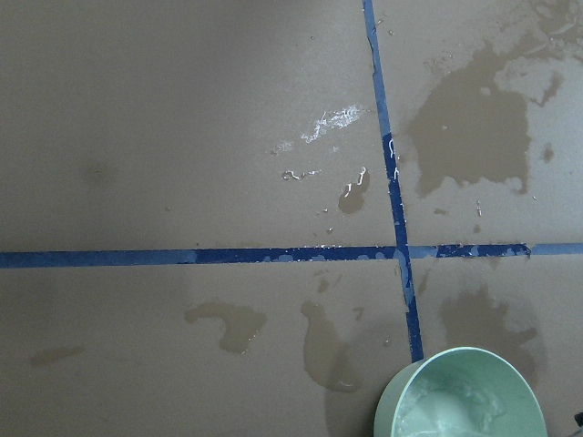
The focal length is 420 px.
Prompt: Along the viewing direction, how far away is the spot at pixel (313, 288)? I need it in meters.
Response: Roughly 0.304 m from the viewpoint.

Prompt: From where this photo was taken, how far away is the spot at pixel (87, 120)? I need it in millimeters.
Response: Approximately 286 mm.

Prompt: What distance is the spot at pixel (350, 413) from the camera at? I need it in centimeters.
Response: Looks like 29.1 cm.

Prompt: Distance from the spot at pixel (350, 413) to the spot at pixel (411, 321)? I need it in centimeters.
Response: Around 8.1 cm, point to point.

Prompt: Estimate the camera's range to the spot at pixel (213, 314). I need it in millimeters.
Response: Somewhere near 280 mm.

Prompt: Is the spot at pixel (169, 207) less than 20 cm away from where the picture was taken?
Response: No.

